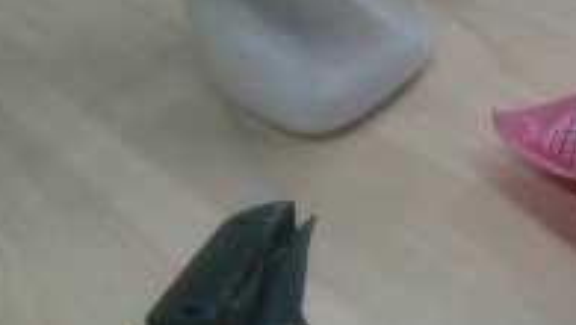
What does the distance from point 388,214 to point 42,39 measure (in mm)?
209

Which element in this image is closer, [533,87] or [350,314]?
[350,314]

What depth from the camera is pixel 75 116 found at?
28.2cm

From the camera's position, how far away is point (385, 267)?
188 millimetres

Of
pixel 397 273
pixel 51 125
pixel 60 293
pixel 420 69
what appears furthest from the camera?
pixel 51 125

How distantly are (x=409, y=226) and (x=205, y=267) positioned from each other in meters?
0.125

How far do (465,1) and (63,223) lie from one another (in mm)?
181

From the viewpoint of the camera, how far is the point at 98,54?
31.3 centimetres

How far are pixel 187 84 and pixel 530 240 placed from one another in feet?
0.519

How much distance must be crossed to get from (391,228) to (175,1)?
186 mm

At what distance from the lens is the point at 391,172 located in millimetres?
214

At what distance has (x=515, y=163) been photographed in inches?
7.96

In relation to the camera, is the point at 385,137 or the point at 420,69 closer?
the point at 385,137

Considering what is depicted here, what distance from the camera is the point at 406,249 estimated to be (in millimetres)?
190

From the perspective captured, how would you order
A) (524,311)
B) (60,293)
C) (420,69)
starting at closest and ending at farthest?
(524,311) < (60,293) < (420,69)

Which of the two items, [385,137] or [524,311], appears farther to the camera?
[385,137]

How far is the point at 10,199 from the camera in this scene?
254mm

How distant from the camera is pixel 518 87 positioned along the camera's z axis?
228mm

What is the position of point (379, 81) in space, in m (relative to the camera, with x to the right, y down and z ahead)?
(0.033, -0.029, 0.229)

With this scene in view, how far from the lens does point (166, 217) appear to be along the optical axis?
22.6cm

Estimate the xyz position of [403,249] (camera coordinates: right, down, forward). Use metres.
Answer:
(0.035, 0.026, 0.190)

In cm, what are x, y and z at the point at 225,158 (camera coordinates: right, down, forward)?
(-2.1, -0.1, 24.0)

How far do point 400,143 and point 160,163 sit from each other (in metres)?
0.088
